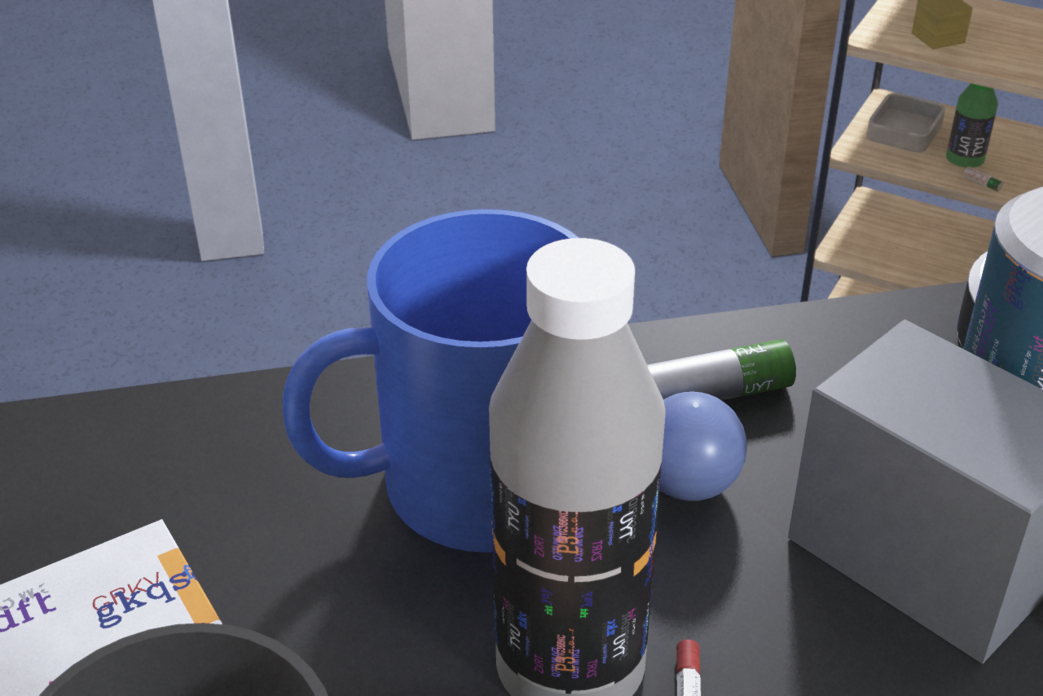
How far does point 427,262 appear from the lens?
53.6 cm

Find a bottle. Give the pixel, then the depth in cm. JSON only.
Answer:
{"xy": [575, 482], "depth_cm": 40.0}

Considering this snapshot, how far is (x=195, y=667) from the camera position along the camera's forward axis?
0.365 meters

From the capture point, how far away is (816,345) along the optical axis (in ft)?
2.061

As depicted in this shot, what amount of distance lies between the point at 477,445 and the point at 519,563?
0.074m

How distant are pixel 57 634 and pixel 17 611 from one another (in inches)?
0.75

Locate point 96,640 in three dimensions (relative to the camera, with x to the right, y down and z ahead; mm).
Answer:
(-143, 98, 465)

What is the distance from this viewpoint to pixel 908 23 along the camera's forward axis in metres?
1.778

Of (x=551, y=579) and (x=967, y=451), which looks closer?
(x=551, y=579)

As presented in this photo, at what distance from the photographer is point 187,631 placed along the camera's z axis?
35.8 centimetres

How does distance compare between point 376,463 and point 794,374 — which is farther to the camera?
point 794,374

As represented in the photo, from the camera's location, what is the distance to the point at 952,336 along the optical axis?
633 millimetres

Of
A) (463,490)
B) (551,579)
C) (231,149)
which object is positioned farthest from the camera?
(231,149)

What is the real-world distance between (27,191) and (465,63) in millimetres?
799

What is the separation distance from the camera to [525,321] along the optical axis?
559mm

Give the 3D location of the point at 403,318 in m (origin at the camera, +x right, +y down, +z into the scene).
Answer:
(-0.046, -0.012, 0.540)

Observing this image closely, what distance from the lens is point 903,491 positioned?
0.478 meters

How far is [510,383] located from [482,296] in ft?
0.507

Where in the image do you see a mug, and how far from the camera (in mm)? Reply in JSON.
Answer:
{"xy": [429, 373], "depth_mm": 481}
